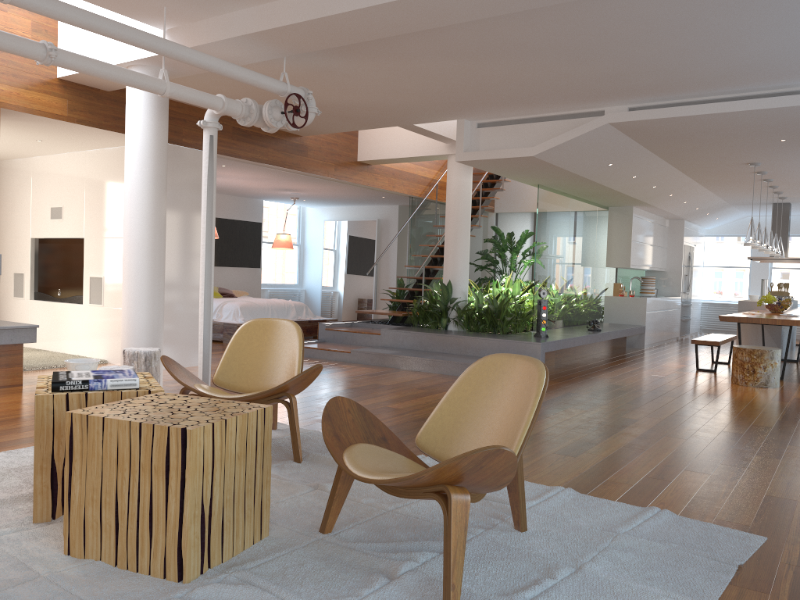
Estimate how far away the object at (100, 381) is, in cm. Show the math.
Edge pixels: (52, 382), (138, 378)
Real size ~ 37.4 cm
Size in pixels = sqrt((138 - 52)**2 + (382 - 378)**2) = 86 px
Focal length ~ 690 px
Depth = focal length * real size / size in pixels = 690 * 37.4 / 86 = 300.1 cm
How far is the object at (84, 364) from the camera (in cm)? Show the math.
Edge pixels: (65, 364), (98, 364)
Real size ~ 15.5 cm
Size in pixels = 98 - 65 = 33 px
Depth = focal length * real size / size in pixels = 690 * 15.5 / 33 = 324.1 cm
